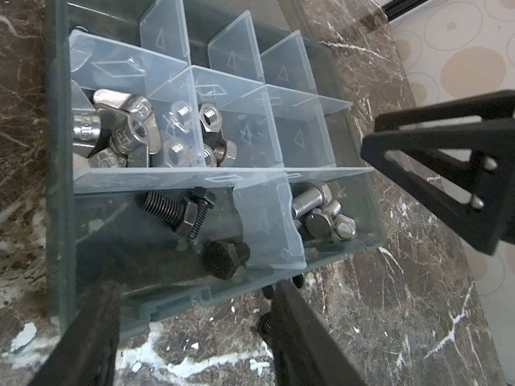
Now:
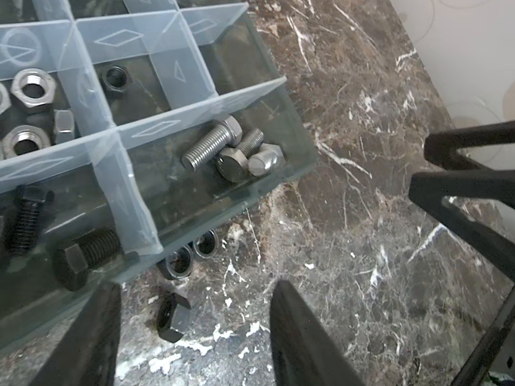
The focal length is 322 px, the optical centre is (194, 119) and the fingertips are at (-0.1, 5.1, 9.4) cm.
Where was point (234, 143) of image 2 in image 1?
[322, 206]
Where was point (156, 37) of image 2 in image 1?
[285, 107]
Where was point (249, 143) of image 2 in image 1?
[331, 210]
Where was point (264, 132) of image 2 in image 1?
[340, 205]
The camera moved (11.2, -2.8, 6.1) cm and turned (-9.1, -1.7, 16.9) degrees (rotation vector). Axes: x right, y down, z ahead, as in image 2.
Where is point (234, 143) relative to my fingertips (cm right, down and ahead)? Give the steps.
Same point in image 1: (322, 206)
Lens distortion: small
Without the rotation = (322, 206) rotated by (9.1, 1.7, -16.9) degrees = (343, 113)
Disparity in x = 343 − 234 = 109 px
Pixels from centre = 343 − 194 = 149 px
Depth = (focal length × move right − pixels from centre × move ahead) / disparity = (322 × 11.2 − 149 × 6.1) / 109 = (3606.4 − 908.9) / 109 = 2697.5 / 109 = 24.7 cm
Right of the camera ≈ 3.0 cm
Down from the camera ≈ 1.7 cm
Offset = (right, down, depth) − fingertips = (3.0, 1.7, 24.7) − (-0.1, 5.1, 9.4) = (3.1, -3.4, 15.3) cm
If I closed now, would that point be between the fingertips? no
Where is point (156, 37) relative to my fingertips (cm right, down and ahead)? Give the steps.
Same point in image 1: (285, 107)
Lens distortion: small
Without the rotation = (285, 107) rotated by (9.1, 1.7, -16.9) degrees = (282, 27)
Disparity in x = 282 − 156 = 126 px
Pixels from centre = 282 − 194 = 88 px
Depth = (focal length × move right − pixels from centre × move ahead) / disparity = (322 × 11.2 − 88 × 6.1) / 126 = (3606.4 − 536.8) / 126 = 3069.6 / 126 = 24.4 cm
Right of the camera ≈ -2.9 cm
Down from the camera ≈ -5.8 cm
Offset = (right, down, depth) − fingertips = (-2.9, -5.8, 24.4) − (-0.1, 5.1, 9.4) = (-2.8, -10.9, 15.0) cm
If I closed now, would that point be between the fingertips? no
